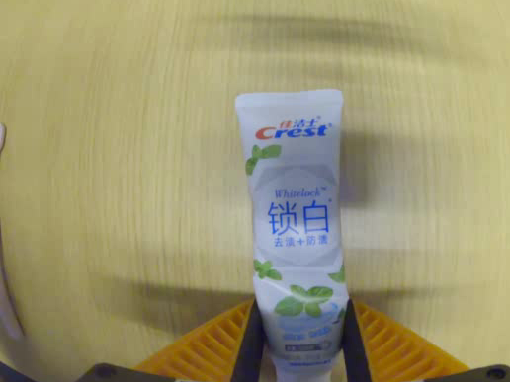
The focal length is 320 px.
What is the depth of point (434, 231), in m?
0.140
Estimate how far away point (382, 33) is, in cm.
14.7
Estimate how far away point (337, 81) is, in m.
0.145
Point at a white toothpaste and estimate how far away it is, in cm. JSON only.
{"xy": [293, 221], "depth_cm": 11.4}
